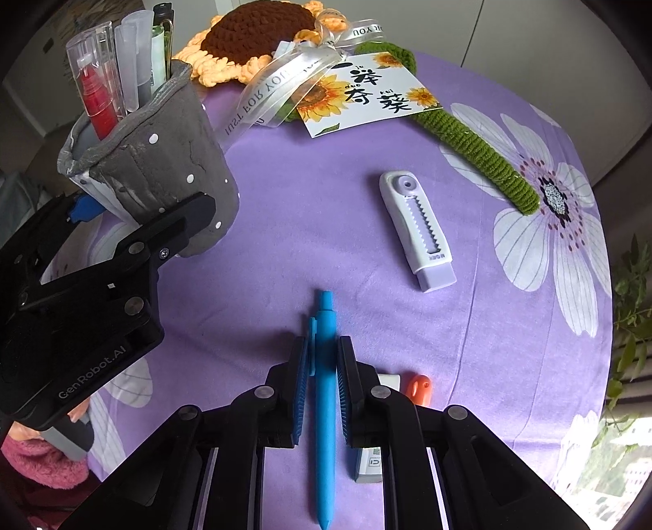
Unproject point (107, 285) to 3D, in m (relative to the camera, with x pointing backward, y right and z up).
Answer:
(-0.066, -0.079, -0.006)

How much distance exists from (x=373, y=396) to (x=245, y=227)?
0.122 m

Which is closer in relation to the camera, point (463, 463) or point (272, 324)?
point (463, 463)

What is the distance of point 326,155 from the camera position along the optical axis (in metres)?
0.172

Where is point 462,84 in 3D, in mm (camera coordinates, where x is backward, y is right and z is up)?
(-226, 172, 232)

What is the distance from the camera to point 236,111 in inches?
6.27

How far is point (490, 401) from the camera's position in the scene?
11.3 centimetres

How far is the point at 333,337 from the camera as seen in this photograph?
0.124 m

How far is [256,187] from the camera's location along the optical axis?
0.532 ft

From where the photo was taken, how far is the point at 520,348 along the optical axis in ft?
0.409

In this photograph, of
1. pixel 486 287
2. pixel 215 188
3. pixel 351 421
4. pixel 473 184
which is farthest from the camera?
pixel 473 184

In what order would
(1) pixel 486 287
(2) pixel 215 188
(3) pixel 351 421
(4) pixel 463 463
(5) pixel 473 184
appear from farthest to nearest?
(5) pixel 473 184 → (1) pixel 486 287 → (2) pixel 215 188 → (3) pixel 351 421 → (4) pixel 463 463

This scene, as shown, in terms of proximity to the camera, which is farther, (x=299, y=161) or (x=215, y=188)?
(x=299, y=161)

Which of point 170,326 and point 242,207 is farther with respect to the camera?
point 242,207

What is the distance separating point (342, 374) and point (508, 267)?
138 mm

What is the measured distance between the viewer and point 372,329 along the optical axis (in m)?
0.130

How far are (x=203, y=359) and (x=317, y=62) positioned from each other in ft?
0.688

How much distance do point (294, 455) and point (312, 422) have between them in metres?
0.023

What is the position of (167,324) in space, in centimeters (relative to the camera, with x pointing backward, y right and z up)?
(-12.9, -9.7, -3.5)

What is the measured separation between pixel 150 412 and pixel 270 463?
8.3cm

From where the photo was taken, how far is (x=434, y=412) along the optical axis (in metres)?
0.069

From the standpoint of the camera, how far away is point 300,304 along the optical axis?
0.444ft

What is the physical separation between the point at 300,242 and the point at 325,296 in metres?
0.036
